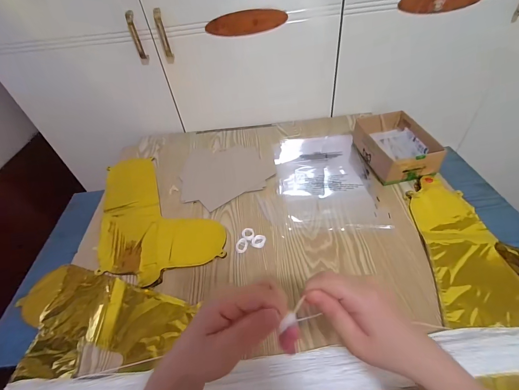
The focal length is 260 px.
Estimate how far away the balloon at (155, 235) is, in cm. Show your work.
Endpoints: (99, 231), (226, 231)
Actual size ≈ 28.7 cm
Apparent size = 226 − 99 = 127 px
Distance from the camera = focal length × actual size / apparent size = 260 × 28.7 / 127 = 58.8 cm
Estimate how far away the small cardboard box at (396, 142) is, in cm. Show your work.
Endpoints: (356, 148), (445, 148)
Actual size ≈ 20.8 cm
Apparent size = 445 − 356 = 89 px
Distance from the camera = focal length × actual size / apparent size = 260 × 20.8 / 89 = 60.8 cm
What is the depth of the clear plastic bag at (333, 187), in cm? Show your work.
Endpoints: (282, 141), (392, 227)
Actual size ≈ 32.6 cm
Apparent size = √((392 − 282)² + (227 − 141)²) = 140 px
Distance from the camera = focal length × actual size / apparent size = 260 × 32.6 / 140 = 60.5 cm
